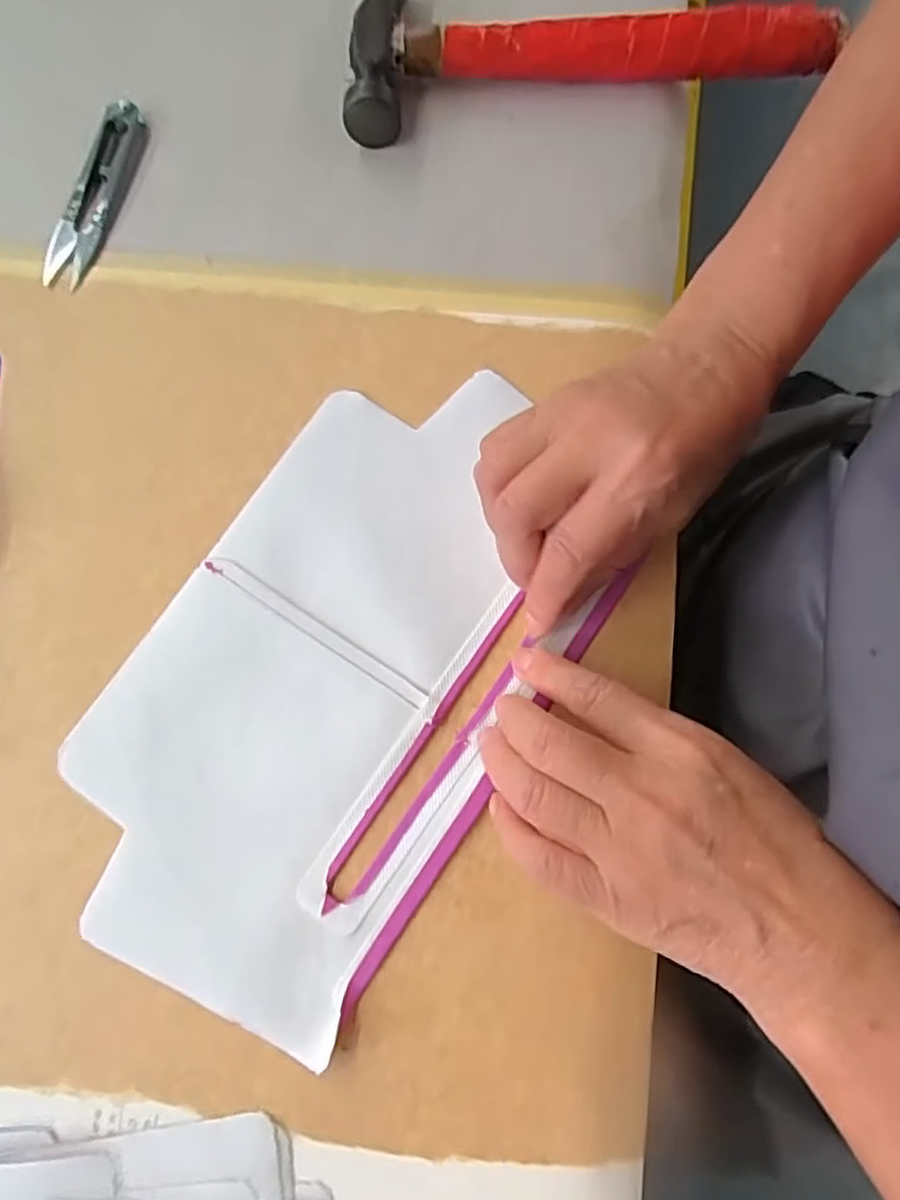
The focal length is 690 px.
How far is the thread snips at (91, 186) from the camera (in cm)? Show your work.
Endpoints: (131, 102), (51, 288)
Actual size ≈ 10.4 cm
Size in pixels = √((131 − 51)² + (288 − 102)²) = 202 px
Depth = focal length × actual size / size in pixels = 690 × 10.4 / 202 = 35.5 cm
